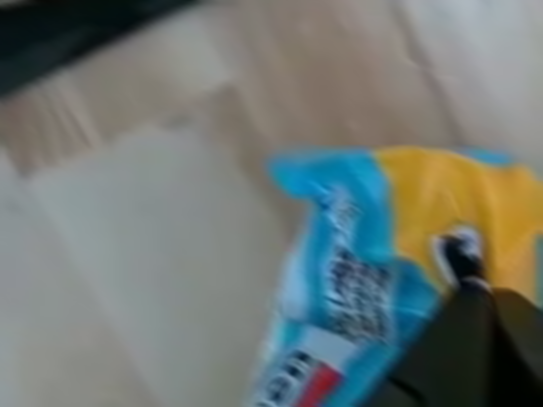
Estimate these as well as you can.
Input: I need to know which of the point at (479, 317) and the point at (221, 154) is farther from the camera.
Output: point at (221, 154)
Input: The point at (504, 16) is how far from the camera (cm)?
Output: 13.5
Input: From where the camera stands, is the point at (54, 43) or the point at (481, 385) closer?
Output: point at (481, 385)
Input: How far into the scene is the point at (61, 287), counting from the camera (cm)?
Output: 15.3
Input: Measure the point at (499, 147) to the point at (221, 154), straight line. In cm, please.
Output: 5.5
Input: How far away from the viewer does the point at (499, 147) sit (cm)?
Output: 14.0
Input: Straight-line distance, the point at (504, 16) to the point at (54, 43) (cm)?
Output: 8.4
